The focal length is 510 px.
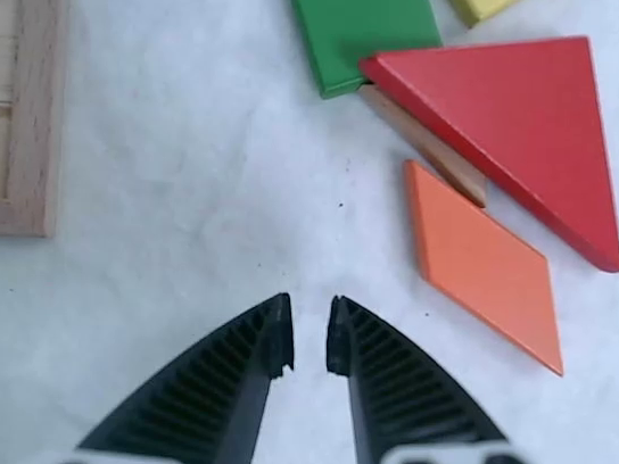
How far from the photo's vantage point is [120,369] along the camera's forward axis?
0.146 metres

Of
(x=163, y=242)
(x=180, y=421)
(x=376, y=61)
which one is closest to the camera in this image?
(x=180, y=421)

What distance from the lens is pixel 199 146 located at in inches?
5.70

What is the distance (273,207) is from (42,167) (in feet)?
0.204

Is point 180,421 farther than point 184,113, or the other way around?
point 184,113

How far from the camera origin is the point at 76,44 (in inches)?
5.58

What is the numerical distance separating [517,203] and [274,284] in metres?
0.075

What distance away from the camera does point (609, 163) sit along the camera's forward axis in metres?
0.151

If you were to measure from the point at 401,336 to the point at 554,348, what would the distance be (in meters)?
0.060

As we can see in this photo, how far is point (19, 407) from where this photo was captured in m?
0.145

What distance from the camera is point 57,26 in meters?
0.140

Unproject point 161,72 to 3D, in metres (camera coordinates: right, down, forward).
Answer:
(-0.041, -0.044, 0.143)

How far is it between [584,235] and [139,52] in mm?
133

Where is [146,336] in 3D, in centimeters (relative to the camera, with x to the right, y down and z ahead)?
(-4.6, 2.9, 14.6)

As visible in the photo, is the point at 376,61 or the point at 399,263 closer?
the point at 376,61

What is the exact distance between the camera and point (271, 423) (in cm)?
14.9

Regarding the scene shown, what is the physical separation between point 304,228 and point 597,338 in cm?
9.4

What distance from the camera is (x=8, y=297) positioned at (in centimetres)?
14.3

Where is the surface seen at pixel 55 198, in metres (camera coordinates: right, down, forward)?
(-0.070, -0.009, 0.143)

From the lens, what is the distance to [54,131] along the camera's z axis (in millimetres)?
141

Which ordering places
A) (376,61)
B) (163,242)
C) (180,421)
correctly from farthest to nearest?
1. (163,242)
2. (376,61)
3. (180,421)

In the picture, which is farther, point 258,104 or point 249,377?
point 258,104
